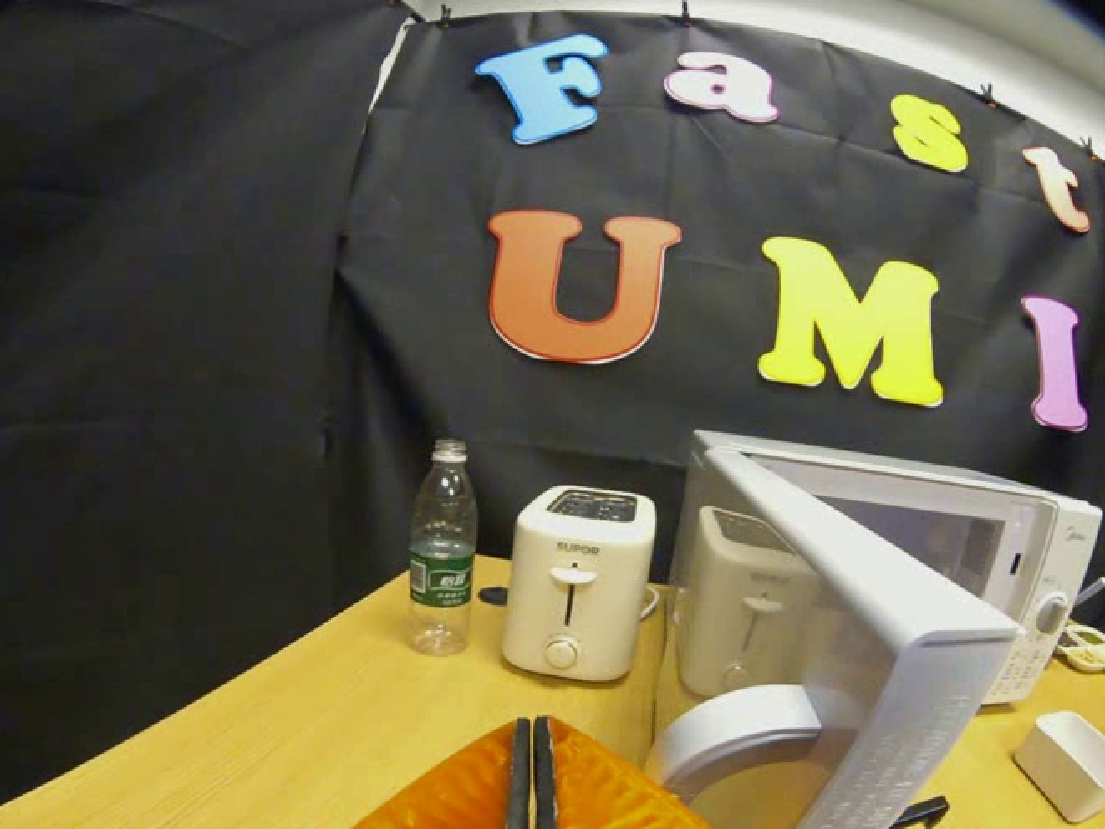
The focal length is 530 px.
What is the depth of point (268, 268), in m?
0.64
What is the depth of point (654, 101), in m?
0.71
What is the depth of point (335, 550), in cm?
85.7
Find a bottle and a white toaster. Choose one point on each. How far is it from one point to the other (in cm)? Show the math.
Bottle: pixel (447, 517), depth ≈ 45.0 cm
White toaster: pixel (580, 542), depth ≈ 42.3 cm
Gap in the image plane ≈ 11.4 cm
Depth gap = 45.0 - 42.3 = 2.7 cm
Total distance = sqrt(gap in the image plane^2 + depth gap^2) = sqrt(11.4^2 + 2.7^2) = 11.7 cm
